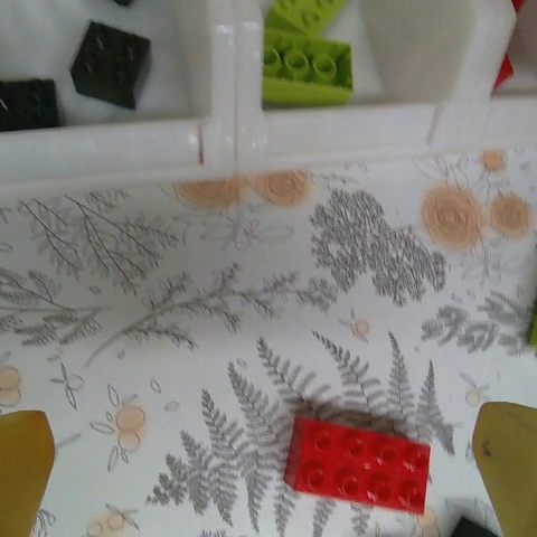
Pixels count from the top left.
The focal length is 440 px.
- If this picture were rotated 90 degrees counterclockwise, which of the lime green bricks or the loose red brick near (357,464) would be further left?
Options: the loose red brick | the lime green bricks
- the lime green bricks
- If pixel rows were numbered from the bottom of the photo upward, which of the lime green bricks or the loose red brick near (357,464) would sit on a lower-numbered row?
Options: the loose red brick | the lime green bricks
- the loose red brick
